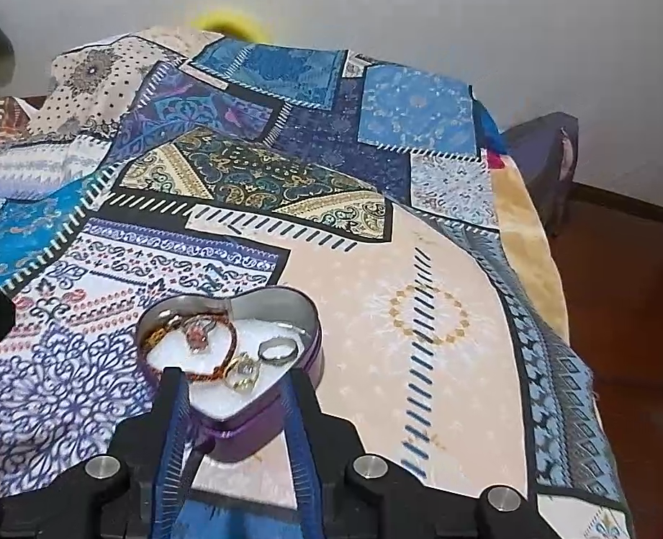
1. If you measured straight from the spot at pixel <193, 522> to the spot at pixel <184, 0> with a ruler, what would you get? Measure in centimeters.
152.0 cm
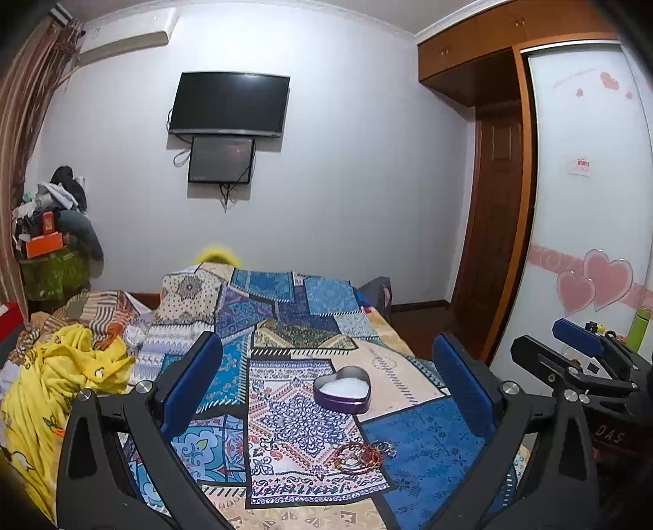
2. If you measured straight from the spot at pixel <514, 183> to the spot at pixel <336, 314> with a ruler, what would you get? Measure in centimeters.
179.3 cm
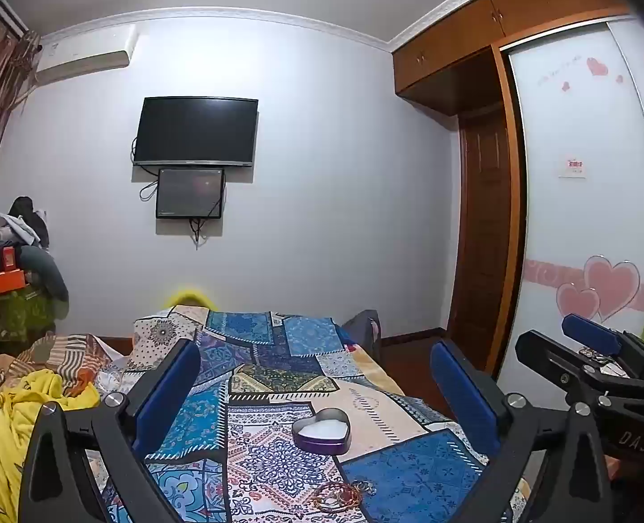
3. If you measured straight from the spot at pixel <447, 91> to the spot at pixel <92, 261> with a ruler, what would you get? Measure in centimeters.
272.7 cm
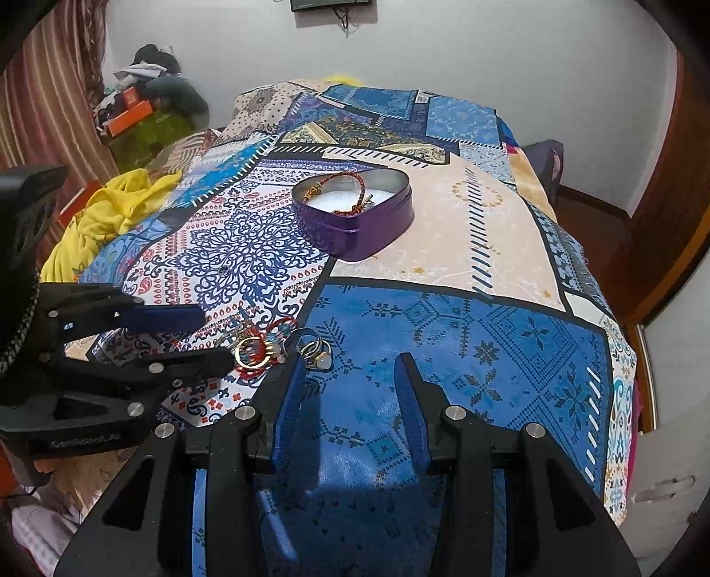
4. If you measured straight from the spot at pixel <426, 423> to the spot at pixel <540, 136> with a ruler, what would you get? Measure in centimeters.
173.0 cm
